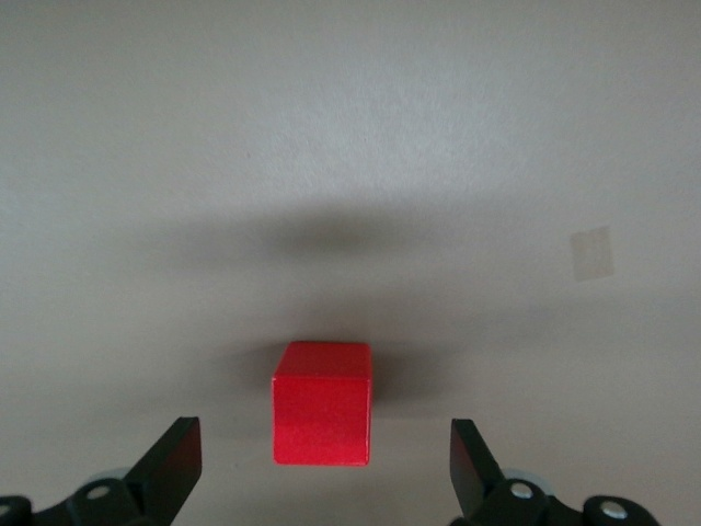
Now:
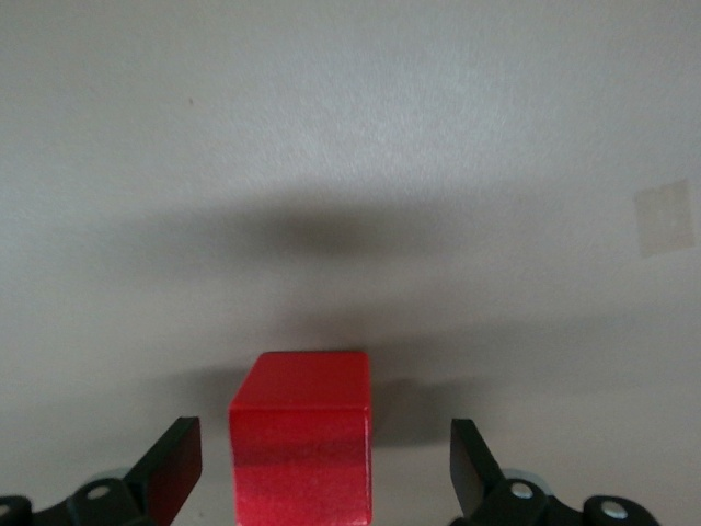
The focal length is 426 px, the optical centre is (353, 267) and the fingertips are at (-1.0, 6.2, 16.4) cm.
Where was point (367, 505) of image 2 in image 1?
[366, 450]
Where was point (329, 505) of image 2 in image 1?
[339, 449]
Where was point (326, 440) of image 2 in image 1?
[340, 402]
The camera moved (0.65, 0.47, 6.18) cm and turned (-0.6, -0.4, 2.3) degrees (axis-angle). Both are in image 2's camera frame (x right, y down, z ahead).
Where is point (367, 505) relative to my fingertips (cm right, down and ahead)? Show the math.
Match in image 1: (366, 450)
Lens distortion: small
Without the rotation = (366, 450) rotated by (0.6, 0.4, -2.3) degrees = (376, 444)
Disparity in y = 444 - 505 = -61 px
Pixels from centre = 444 - 267 = 177 px
Depth = (focal length · move down - pixels from centre · move ahead) / disparity = (426 · 0.47 - 177 · 6.18) / (-61) = (200.22 - 1093.86) / (-61) = -893.64 / (-61) = 14.6 cm
Right of the camera = (x - centre x) · depth / focal length = (367 - 353) · 14.6 / 426 = 0.5 cm
Down from the camera = (y - centre y) · depth / focal length = (505 - 267) · 14.6 / 426 = 8.2 cm
Offset = (right, down, depth) - fingertips = (0.5, 8.2, 14.6) - (-1.0, 6.2, 16.4) = (1.5, 2.0, -1.8) cm
Between the fingers? no
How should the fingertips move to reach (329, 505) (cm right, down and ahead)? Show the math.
Match in image 1: (339, 449)
Lens distortion: small
Without the rotation = (339, 449) rotated by (0.6, 0.4, -2.3) degrees = (349, 444)
Disparity in y = 444 - 505 = -61 px
Pixels from centre = 444 - 267 = 177 px
Depth = (focal length · move down - pixels from centre · move ahead) / disparity = (426 · 0.47 - 177 · 6.18) / (-61) = (200.22 - 1093.86) / (-61) = -893.64 / (-61) = 14.6 cm
Right of the camera = (x - centre x) · depth / focal length = (329 - 353) · 14.6 / 426 = -0.8 cm
Down from the camera = (y - centre y) · depth / focal length = (505 - 267) · 14.6 / 426 = 8.2 cm
Offset = (right, down, depth) - fingertips = (-0.8, 8.2, 14.6) - (-1.0, 6.2, 16.4) = (0.2, 2.0, -1.8) cm
Between the fingers? no
